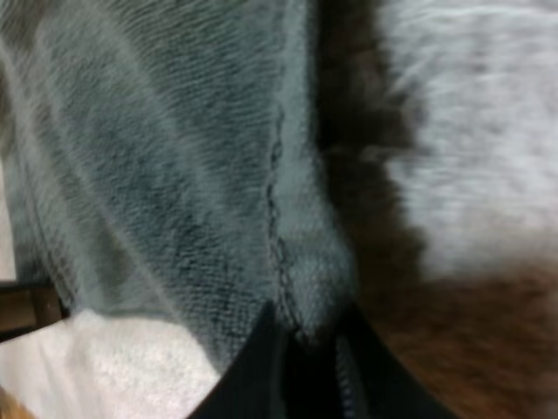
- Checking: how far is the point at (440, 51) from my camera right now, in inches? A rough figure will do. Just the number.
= 3
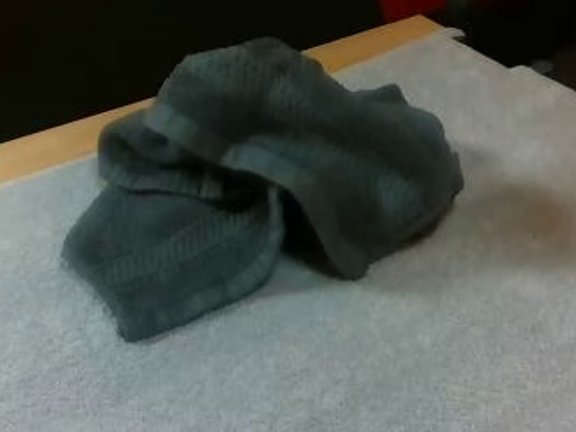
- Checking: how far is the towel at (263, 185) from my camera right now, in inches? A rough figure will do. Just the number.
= 28
